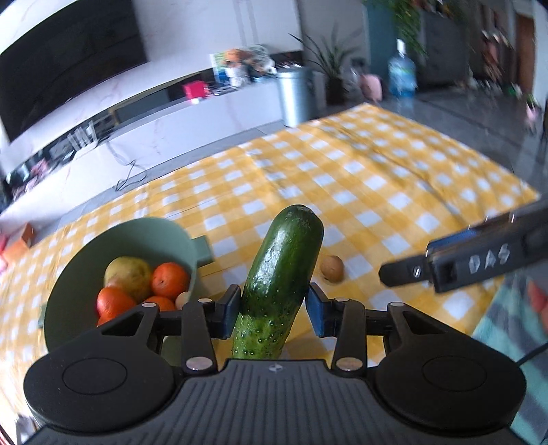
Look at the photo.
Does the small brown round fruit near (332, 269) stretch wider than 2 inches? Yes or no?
No
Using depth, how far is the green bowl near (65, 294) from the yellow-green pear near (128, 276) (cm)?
My estimate is 9.6 centimetres.
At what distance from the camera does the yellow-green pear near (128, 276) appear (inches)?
That's 9.6 inches.
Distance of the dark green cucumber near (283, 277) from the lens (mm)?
129 millimetres.
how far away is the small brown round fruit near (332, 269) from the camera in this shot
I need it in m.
That's 0.261 metres.
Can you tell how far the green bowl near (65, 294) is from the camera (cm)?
About 22.0 centimetres from the camera.
